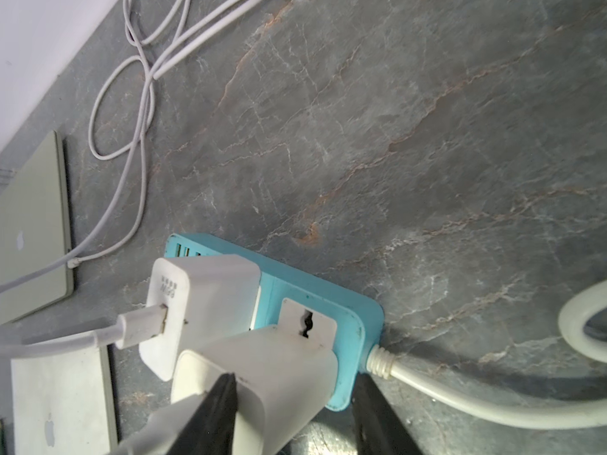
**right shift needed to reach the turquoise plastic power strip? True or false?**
true

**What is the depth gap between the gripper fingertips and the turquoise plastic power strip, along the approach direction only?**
1.8 inches

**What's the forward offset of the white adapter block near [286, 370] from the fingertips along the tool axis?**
0.5 inches

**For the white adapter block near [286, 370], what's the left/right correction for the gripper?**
left by 0.1 inches

